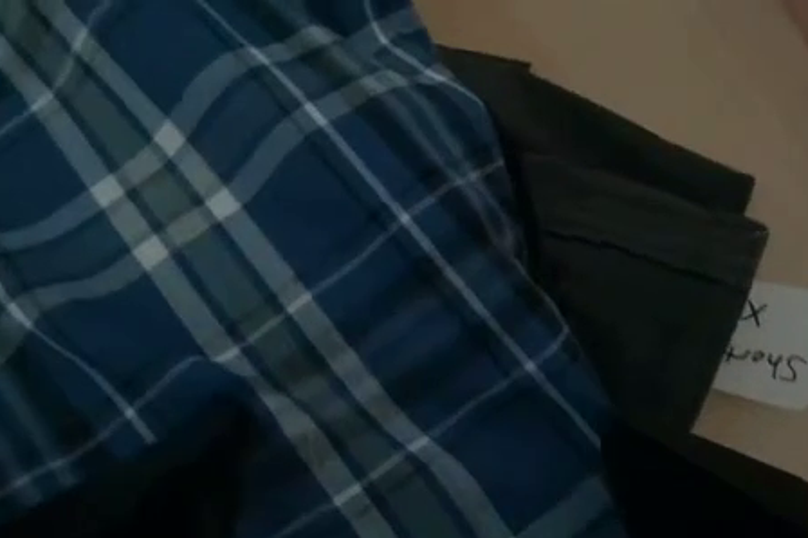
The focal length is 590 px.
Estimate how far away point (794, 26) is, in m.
0.194
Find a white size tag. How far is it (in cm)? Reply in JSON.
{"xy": [774, 343], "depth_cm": 18.4}
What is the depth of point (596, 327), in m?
0.165
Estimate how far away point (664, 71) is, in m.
0.204
